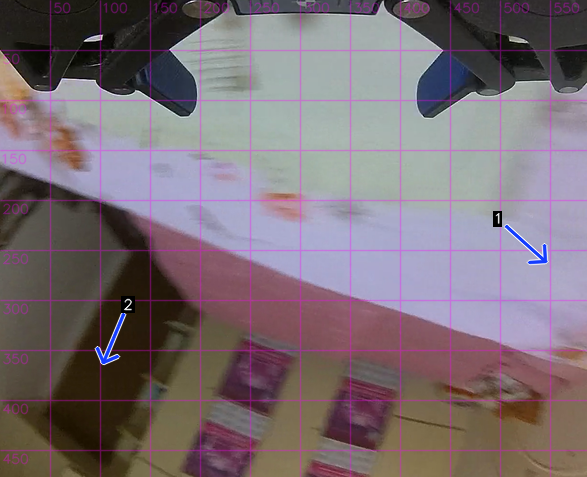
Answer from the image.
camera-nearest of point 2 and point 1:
point 1
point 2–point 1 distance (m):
3.3
